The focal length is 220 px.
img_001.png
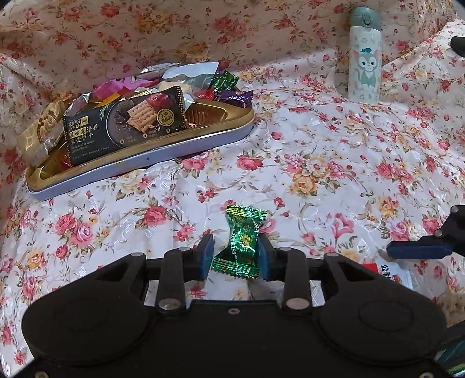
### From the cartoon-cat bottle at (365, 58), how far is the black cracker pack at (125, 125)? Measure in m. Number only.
0.392

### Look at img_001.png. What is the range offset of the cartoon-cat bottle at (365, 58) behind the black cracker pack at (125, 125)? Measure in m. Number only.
0.086

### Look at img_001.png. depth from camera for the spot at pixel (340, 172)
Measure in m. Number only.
0.218

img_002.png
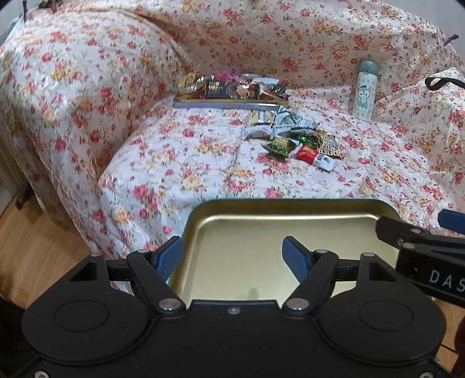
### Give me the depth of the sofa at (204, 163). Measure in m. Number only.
0.373

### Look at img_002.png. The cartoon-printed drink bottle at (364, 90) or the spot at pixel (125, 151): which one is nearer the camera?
spot at pixel (125, 151)

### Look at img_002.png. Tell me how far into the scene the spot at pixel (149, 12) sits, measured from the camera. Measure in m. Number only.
0.444

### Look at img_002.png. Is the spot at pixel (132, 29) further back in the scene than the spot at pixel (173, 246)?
Yes.

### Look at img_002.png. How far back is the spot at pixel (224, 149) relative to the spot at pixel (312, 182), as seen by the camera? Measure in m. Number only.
0.058

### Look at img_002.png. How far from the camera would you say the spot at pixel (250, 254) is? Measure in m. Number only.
0.273

